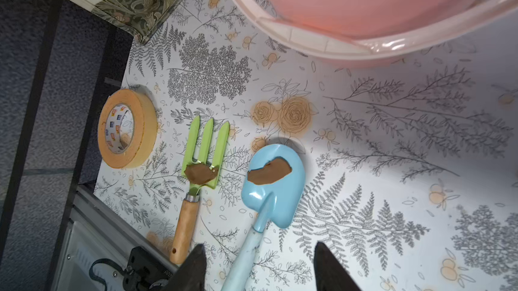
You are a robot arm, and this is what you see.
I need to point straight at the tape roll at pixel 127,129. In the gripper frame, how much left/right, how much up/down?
Left by 237 mm, down by 59 mm

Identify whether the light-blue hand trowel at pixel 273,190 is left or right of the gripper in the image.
Right

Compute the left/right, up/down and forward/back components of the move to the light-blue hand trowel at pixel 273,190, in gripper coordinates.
Right by 17 mm, down by 68 mm, forward by 126 mm

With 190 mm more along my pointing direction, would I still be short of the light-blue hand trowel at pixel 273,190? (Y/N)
N

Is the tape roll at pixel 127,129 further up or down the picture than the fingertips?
Up

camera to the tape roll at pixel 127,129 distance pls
Approximately 362 mm

